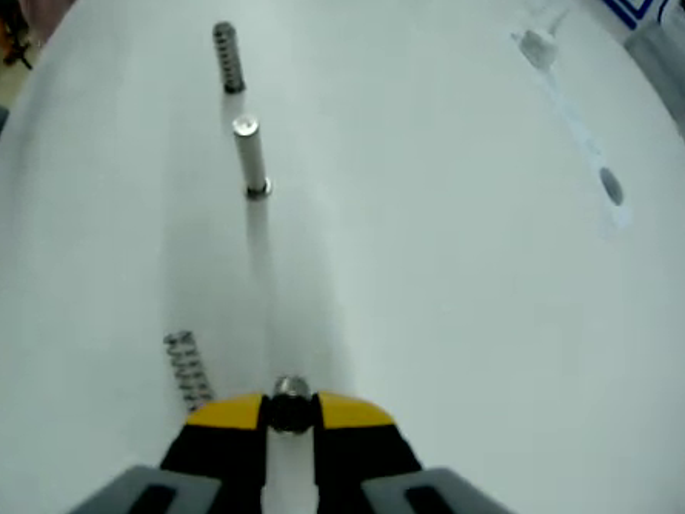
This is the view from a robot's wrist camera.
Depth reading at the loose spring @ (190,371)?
14.2 centimeters.
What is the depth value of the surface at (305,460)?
13.9 centimeters.
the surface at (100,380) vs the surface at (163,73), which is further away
The surface at (163,73).
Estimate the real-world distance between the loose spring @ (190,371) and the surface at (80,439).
8.9 centimeters.
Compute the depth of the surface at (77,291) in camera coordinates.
14.4 centimeters.
